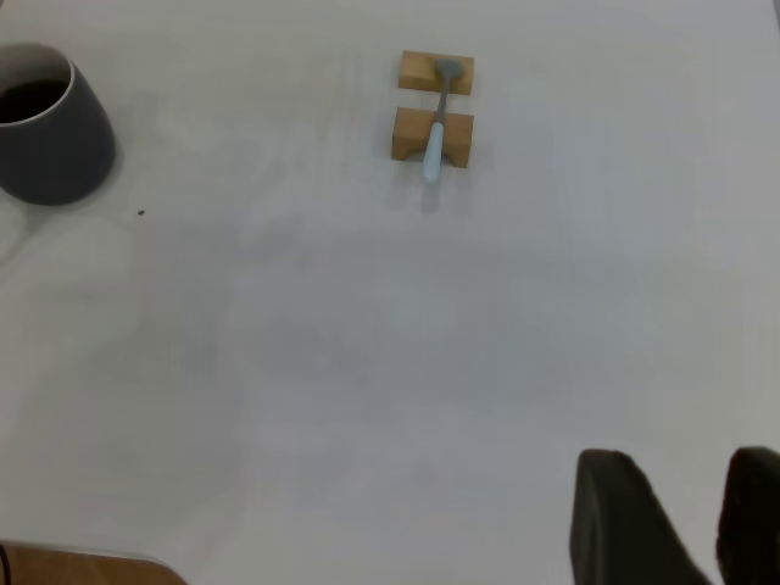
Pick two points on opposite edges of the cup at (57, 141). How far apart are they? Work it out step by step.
Real size ~ 10.7 cm
Edge pixels: (57, 50), (57, 204)
Size in the image = 204 - 50 = 154 px
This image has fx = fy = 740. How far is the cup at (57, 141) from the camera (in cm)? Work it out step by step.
Distance from the camera = focal length * real size / size in the image = 740 * 10.7 / 154 = 51.4 cm
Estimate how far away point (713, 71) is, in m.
0.642
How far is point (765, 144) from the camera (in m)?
0.606
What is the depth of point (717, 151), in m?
0.599
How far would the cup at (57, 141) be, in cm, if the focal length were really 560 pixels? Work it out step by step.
Distance from the camera = focal length * real size / size in the image = 560 * 10.7 / 154 = 38.9 cm
